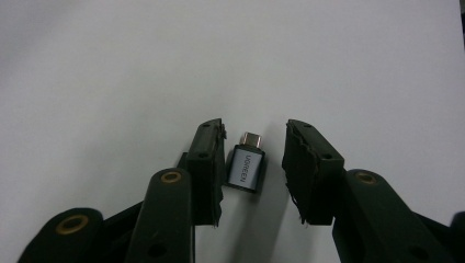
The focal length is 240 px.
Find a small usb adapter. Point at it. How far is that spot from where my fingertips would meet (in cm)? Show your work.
Where the fingertips would meet: pixel (252, 147), depth ≈ 11.4 cm
Small usb adapter: pixel (247, 155), depth ≈ 10.7 cm
Ahead = object depth - fingertip depth = 10.7 - 11.4 = -0.7 cm
Right of the fingertips ≈ -0.3 cm
Down from the fingertips ≈ 0.3 cm
Straight-line distance = √(ahead² + right² + down²) = √((-0.7)² + (-0.3)² + 0.3²) = 0.8 cm
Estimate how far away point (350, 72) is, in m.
0.14
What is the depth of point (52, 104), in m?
0.12
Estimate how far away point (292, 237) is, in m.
0.10
